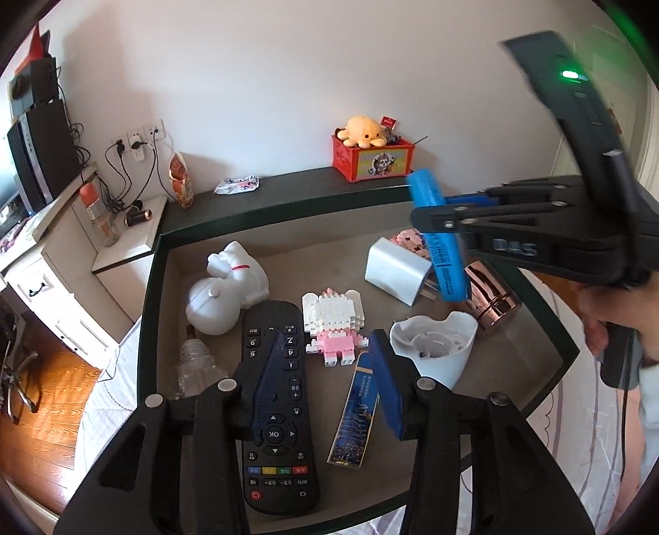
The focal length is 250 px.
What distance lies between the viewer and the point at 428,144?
4.127ft

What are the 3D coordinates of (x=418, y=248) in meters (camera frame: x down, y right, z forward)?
(-0.021, 0.089, 0.226)

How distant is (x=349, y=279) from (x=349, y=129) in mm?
926

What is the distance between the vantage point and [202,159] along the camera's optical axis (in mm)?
929

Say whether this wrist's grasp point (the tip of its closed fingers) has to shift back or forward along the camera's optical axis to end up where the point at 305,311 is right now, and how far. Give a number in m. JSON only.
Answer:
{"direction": "forward", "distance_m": 0.048}

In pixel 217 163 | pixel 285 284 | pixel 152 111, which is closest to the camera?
pixel 285 284

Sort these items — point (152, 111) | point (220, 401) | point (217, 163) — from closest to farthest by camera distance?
point (220, 401) < point (152, 111) < point (217, 163)

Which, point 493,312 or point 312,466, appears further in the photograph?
point 493,312

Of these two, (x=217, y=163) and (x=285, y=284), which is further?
(x=217, y=163)

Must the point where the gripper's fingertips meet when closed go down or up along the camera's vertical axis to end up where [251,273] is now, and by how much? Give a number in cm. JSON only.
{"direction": "up", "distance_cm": 3.3}

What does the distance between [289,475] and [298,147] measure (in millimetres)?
1169

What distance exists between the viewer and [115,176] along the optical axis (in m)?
0.77

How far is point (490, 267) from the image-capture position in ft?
0.60

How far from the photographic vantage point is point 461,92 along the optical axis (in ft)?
3.44

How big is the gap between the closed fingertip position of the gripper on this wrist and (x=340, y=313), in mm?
43

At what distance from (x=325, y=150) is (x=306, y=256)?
3.364ft

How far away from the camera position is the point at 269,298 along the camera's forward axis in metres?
0.22

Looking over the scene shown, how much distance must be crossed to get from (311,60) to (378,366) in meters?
1.14

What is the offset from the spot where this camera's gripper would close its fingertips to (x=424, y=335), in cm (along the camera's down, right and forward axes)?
(0.4, 6.1, 1.1)

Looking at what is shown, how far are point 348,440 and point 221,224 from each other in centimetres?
19.6

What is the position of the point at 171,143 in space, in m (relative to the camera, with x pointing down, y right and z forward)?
(-0.530, -0.632, 0.819)

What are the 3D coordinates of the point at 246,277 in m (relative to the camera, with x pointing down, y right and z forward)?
(0.005, -0.057, 0.181)

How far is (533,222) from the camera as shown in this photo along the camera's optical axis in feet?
0.28

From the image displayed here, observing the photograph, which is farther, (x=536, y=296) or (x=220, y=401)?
(x=536, y=296)

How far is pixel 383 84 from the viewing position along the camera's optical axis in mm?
942

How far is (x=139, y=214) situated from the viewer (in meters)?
0.79

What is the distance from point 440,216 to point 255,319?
0.14m
